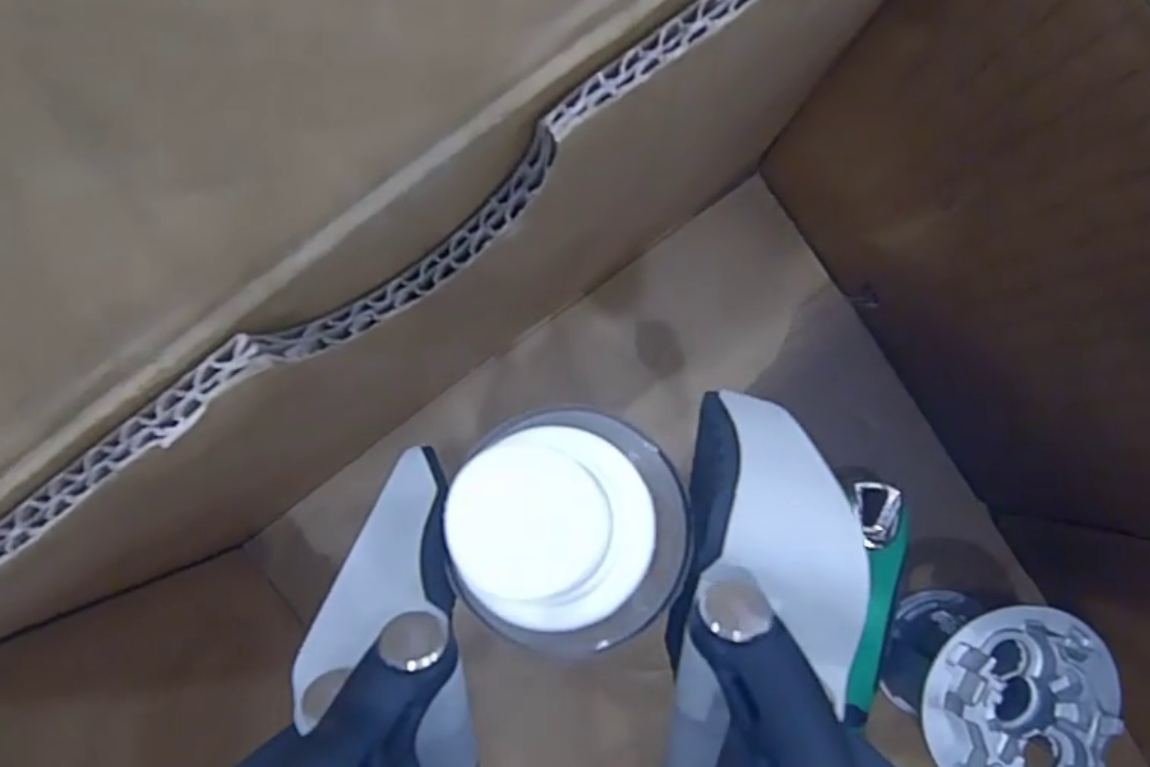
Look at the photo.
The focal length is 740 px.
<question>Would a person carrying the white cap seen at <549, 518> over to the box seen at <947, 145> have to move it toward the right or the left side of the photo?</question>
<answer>right</answer>
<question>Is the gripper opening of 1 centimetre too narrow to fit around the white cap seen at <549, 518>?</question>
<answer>Yes</answer>
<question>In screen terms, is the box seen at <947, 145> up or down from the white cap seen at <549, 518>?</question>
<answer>up</answer>
